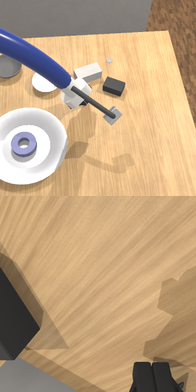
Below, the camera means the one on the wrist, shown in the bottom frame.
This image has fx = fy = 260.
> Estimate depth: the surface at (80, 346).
16.0 centimetres from the camera.
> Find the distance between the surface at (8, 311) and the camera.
Around 14.7 centimetres.
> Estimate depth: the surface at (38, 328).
Approximately 16.4 centimetres.
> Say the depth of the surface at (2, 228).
Roughly 13.1 centimetres from the viewpoint.
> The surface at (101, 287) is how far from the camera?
Roughly 12.7 centimetres.
